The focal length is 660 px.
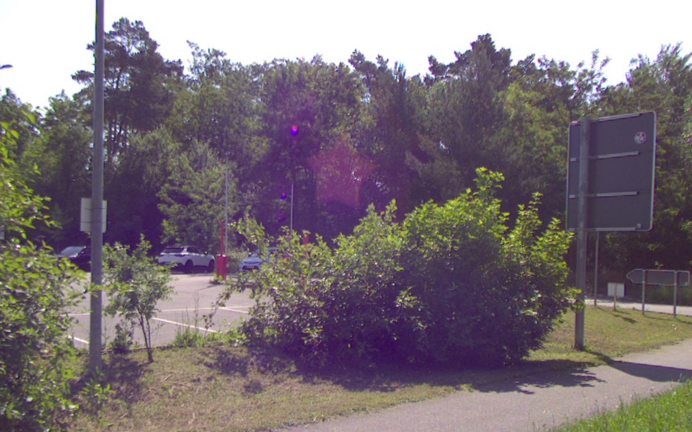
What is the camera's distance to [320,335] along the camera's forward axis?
382 inches

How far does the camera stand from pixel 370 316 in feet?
34.0

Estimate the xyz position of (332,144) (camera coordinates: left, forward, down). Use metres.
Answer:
(0.92, 41.09, -4.23)

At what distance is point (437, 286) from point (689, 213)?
32.4 m

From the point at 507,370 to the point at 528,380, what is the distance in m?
0.88

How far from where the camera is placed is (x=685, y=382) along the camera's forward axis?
8722mm

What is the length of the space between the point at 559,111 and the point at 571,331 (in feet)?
88.2

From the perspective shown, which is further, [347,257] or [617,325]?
[617,325]

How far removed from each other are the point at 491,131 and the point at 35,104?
33.4m

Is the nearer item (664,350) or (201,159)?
(664,350)

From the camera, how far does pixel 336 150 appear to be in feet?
136

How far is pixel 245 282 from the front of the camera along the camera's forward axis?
1015 centimetres

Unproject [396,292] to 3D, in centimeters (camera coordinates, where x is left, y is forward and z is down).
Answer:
(-84, 1124, 125)

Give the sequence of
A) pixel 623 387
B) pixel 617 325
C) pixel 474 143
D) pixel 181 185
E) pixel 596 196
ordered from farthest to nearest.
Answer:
pixel 181 185, pixel 474 143, pixel 617 325, pixel 596 196, pixel 623 387

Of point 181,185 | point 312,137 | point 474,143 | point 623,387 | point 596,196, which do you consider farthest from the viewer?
point 181,185

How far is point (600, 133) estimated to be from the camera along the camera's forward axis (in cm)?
1420

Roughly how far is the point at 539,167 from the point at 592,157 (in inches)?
1167

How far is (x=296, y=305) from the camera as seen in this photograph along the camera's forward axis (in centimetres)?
1141

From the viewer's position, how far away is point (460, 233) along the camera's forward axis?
11606 mm

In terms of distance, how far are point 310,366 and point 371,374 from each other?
938 mm

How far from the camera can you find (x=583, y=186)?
46.8 feet

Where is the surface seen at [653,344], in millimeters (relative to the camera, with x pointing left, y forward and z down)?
(-6192, 14079, 2538)
